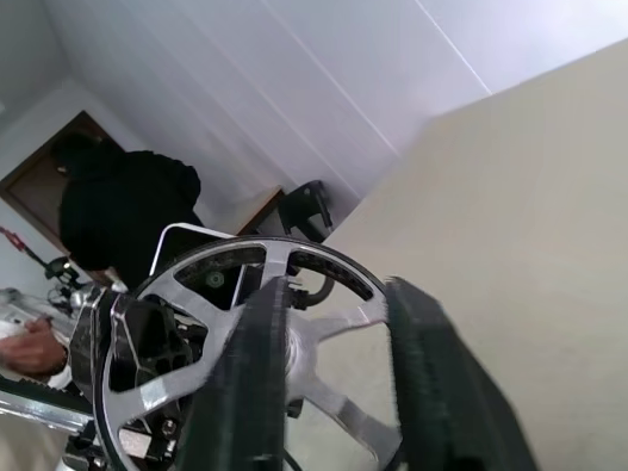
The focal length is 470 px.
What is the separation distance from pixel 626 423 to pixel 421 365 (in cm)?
22.8

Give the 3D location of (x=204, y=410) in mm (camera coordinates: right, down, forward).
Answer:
(-16, 26, 68)

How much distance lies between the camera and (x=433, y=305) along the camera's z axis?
9.0cm

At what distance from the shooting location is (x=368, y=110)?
3.839 ft

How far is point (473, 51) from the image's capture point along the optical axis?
84.9cm

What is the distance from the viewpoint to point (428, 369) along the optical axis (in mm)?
76

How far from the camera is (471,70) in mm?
880

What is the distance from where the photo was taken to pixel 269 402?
0.07 metres

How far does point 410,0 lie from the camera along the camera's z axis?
85.2 centimetres

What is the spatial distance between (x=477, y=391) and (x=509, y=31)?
0.84 meters

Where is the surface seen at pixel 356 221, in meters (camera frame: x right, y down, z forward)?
(0.074, -0.025, 0.827)

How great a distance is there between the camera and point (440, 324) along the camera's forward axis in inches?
3.33

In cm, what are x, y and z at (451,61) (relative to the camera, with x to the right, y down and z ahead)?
(25.8, -32.9, 89.3)

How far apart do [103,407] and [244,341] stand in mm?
56

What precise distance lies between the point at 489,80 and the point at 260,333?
911 mm

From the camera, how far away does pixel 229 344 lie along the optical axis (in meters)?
0.08
